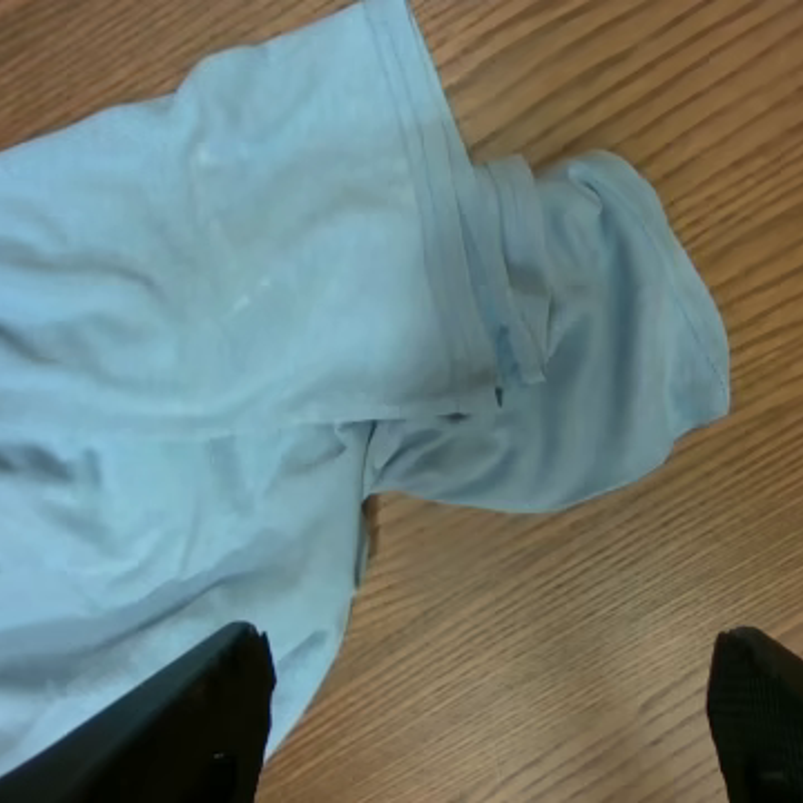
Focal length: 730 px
Please say distance from gripper finger tip until the blue cloth near (x=219, y=320).
23.2 centimeters.
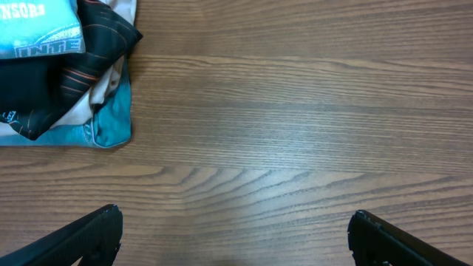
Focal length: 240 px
Please say distance from gripper finger tip until the blue cloth near (x=106, y=131).
24.9 centimeters.
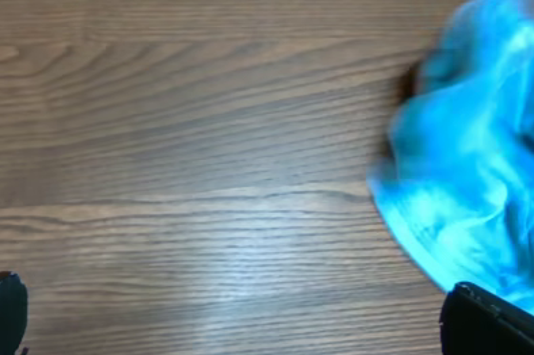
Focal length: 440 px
Please say distance from gripper finger tip until the blue cloth near (x=529, y=140).
31.5 centimeters.
